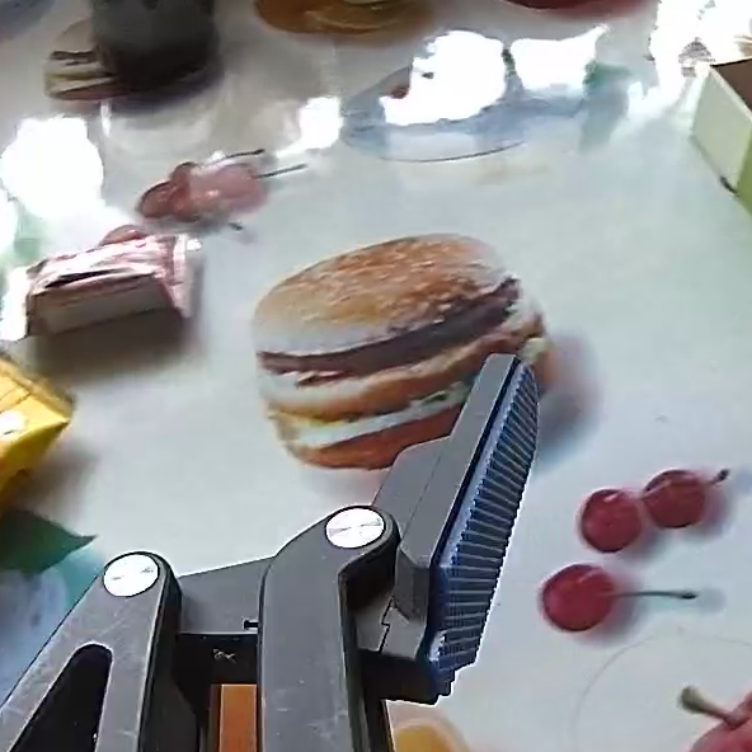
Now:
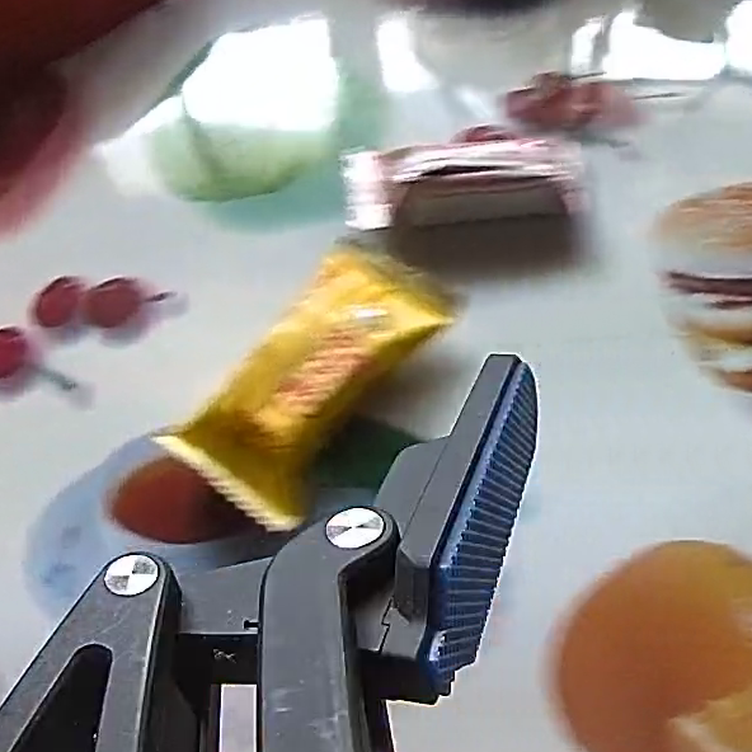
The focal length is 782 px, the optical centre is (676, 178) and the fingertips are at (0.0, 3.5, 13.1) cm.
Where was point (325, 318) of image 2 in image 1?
out of view
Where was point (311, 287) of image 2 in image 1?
out of view
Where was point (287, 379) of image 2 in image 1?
out of view
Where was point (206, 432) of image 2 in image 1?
out of view
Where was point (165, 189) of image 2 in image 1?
out of view
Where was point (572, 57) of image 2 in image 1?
[213, 143]
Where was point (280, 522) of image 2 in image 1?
out of view
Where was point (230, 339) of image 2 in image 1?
out of view
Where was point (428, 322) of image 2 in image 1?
[52, 422]
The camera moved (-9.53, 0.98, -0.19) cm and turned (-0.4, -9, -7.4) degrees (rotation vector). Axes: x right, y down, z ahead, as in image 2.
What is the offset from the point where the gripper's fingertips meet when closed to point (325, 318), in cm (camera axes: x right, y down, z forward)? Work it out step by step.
In image 1: out of view, so can't triangulate
Depth ≈ 17.7 cm
Right of the camera ≈ -8.7 cm
Down from the camera ≈ 3.5 cm
From the fingertips = (right, down, depth) − fingertips = (-8.7, 3.5, 17.7) − (0.0, 3.5, 13.1) = (-8.7, 0.0, 4.6) cm
Between the fingers? no
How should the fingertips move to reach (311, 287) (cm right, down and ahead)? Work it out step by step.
In image 1: out of view, so can't triangulate
Depth ≈ 18.5 cm
Right of the camera ≈ -9.4 cm
Down from the camera ≈ 2.8 cm
From the fingertips = (right, down, depth) − fingertips = (-9.4, 2.8, 18.5) − (0.0, 3.5, 13.1) = (-9.4, -0.7, 5.4) cm
Between the fingers? no
